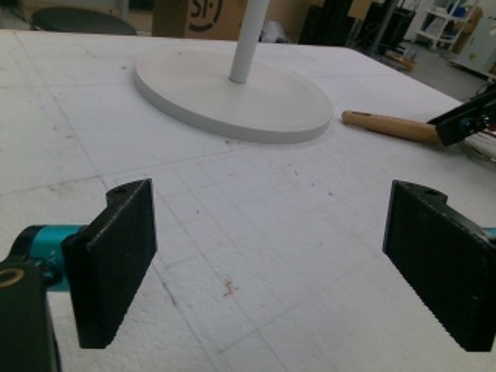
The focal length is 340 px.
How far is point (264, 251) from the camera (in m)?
0.190
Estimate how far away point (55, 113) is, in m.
0.248
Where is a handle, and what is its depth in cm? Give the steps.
Position in the image: (402, 127)
Opposite edges: (343, 118), (438, 135)
Apparent size = sqrt((438 - 343)^2 + (135 - 118)^2) = 97 px
True size ≈ 10.7 cm
Distance from the camera = focal length * true size / apparent size = 340 * 10.7 / 97 = 37.5 cm
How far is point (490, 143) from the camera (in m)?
0.438
